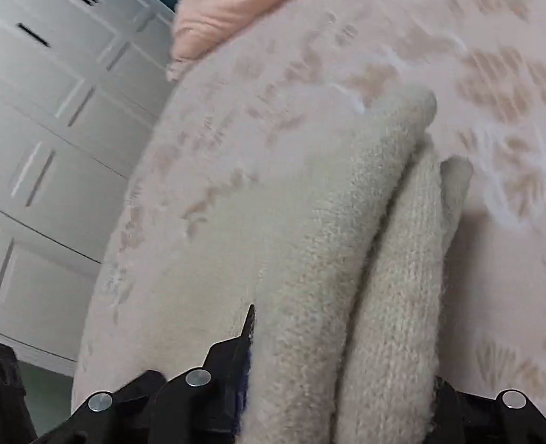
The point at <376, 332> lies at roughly 7.3 cm from the camera.
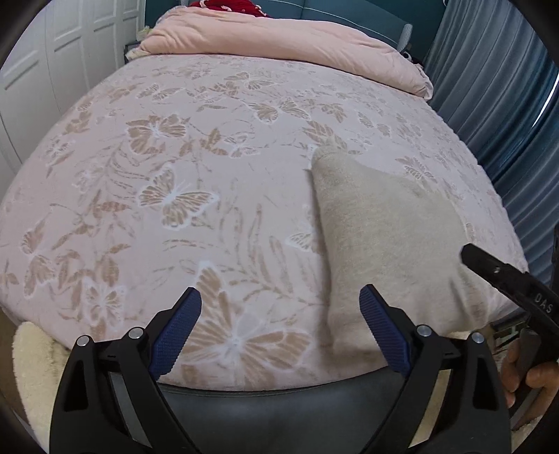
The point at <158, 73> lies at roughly 49.2 cm from the camera.
